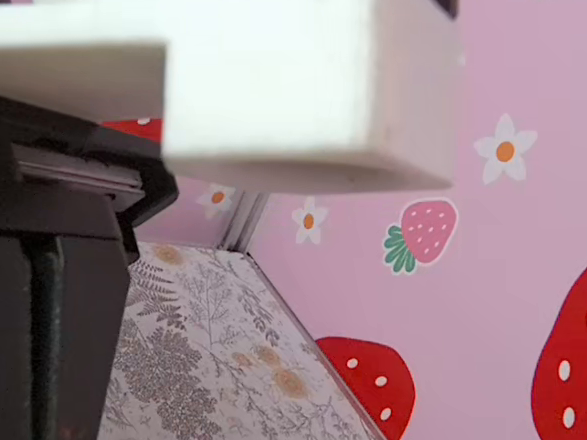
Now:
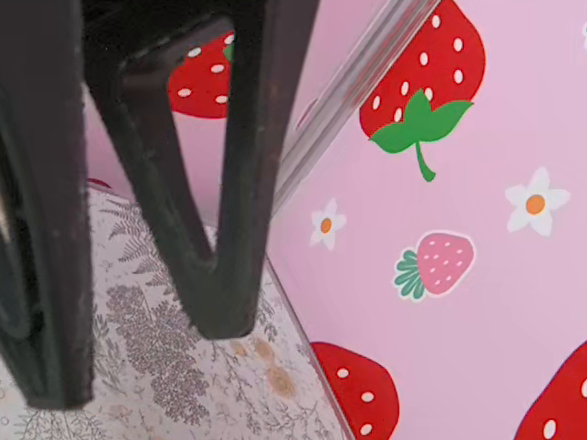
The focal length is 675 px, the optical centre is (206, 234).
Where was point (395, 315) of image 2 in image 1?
[392, 292]
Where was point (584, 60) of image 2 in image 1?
[524, 1]
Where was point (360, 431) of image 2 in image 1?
[380, 417]
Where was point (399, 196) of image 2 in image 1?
hidden
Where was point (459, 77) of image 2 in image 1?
hidden
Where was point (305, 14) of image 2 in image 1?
moved
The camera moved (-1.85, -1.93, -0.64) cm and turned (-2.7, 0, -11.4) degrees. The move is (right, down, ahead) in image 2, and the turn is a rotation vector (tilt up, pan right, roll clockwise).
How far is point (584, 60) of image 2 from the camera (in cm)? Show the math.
Same point in image 1: (524, 1)
Lens distortion: small, but non-square pixels can throw off triangulation
Estimated depth ≈ 63.8 cm
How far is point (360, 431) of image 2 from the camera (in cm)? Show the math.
Same point in image 1: (380, 417)
Lens distortion: small, but non-square pixels can throw off triangulation
Estimated depth ≈ 74.5 cm
